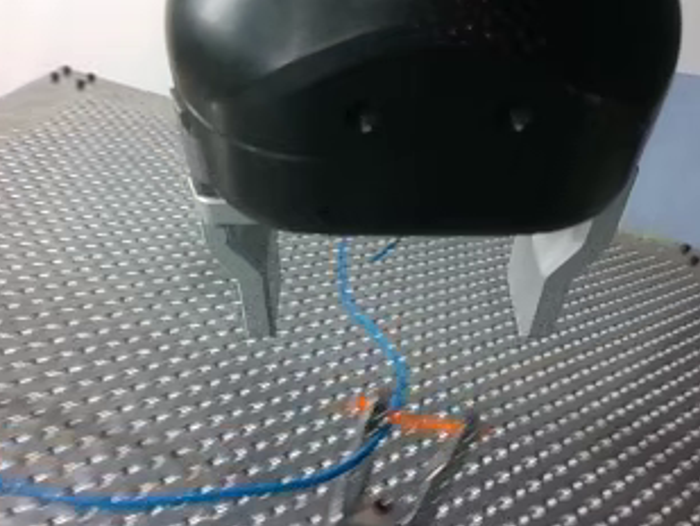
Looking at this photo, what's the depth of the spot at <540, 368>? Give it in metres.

0.540 metres

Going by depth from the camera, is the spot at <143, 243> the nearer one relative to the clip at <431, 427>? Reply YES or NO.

NO

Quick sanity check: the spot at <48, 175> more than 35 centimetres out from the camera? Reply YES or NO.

YES

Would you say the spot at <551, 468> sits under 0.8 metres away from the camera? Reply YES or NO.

YES

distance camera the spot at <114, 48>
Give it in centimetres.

81.1 centimetres

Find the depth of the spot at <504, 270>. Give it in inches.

26.3 inches

